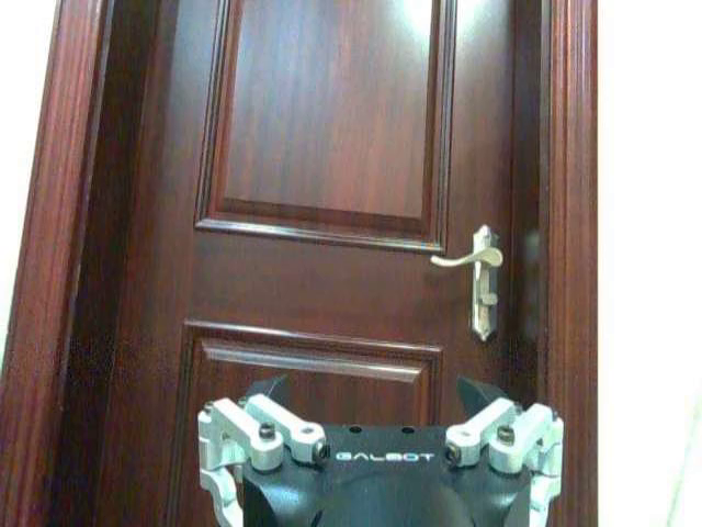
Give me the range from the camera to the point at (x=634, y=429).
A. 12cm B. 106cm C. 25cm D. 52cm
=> D
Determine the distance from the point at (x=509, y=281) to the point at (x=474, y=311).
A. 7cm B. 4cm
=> A
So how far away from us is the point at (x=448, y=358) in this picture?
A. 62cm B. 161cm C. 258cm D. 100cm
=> A
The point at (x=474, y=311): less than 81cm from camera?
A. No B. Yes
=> B
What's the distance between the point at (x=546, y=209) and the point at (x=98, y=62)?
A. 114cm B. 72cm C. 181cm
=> B
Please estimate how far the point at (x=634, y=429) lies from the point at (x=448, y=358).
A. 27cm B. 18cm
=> A
